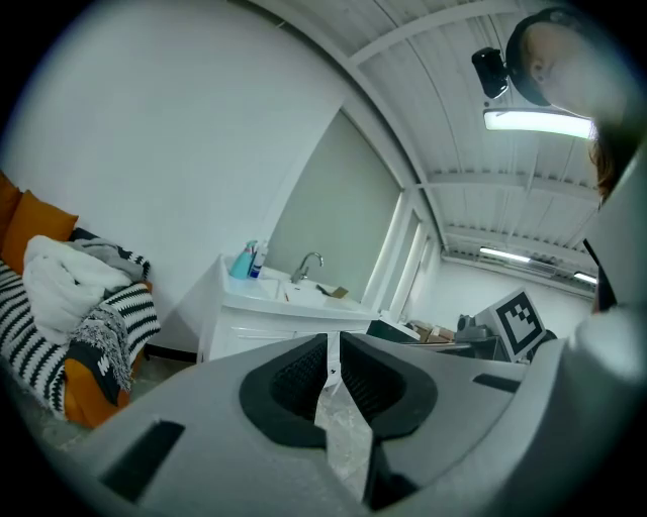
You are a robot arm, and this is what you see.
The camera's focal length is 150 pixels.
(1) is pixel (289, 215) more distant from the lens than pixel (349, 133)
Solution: No
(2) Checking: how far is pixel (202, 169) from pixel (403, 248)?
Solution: Approximately 9.6 feet
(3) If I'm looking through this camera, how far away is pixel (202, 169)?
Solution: Approximately 2.1 feet
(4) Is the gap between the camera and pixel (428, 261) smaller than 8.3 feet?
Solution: No
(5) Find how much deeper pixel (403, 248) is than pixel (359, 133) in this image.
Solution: Approximately 3.9 feet
